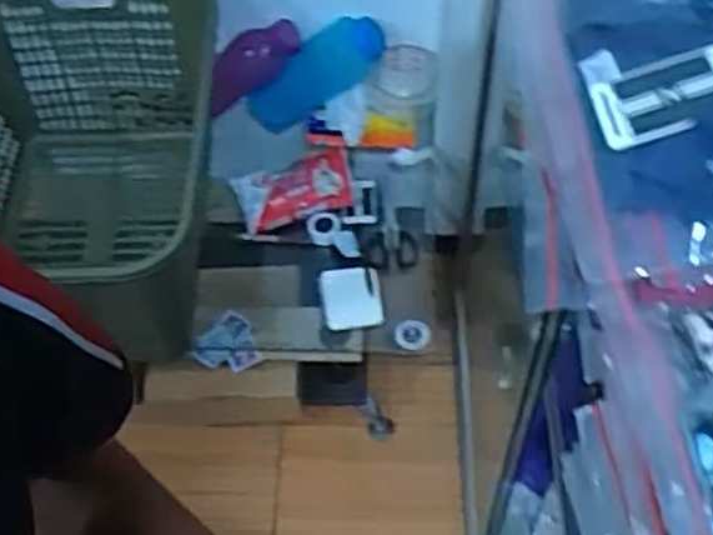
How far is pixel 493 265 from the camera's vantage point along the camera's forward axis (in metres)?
1.990

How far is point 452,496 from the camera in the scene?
1599 millimetres

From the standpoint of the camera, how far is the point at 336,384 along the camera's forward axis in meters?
1.580

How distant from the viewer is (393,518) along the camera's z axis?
5.284 ft

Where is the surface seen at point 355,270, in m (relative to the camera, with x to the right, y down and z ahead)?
(-0.002, 0.005, 1.416)

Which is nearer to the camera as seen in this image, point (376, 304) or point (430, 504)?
point (376, 304)

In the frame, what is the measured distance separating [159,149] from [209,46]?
0.219m

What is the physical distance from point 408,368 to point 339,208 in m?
0.376

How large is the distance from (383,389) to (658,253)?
1229 mm

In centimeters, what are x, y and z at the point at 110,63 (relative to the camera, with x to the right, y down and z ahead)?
(-39.6, -32.9, 151.5)

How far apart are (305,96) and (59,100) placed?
15.91 inches

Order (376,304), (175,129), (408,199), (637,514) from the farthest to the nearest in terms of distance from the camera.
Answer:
(408,199) > (175,129) > (376,304) > (637,514)

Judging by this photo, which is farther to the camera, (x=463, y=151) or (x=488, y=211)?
(x=488, y=211)

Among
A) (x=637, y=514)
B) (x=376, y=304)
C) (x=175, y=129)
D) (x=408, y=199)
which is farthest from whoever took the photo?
(x=408, y=199)

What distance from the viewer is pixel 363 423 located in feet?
5.562

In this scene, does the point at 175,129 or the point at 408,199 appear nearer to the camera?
the point at 175,129

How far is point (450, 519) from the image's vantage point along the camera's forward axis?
1.583 meters

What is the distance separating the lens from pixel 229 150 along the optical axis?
1.715 m

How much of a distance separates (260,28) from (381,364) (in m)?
0.644

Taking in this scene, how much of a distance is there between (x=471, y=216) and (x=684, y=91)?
1293 millimetres

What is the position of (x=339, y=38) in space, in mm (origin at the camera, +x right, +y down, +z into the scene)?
(-27, -358, 1466)

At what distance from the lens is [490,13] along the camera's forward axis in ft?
4.511

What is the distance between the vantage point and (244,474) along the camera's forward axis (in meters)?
1.686
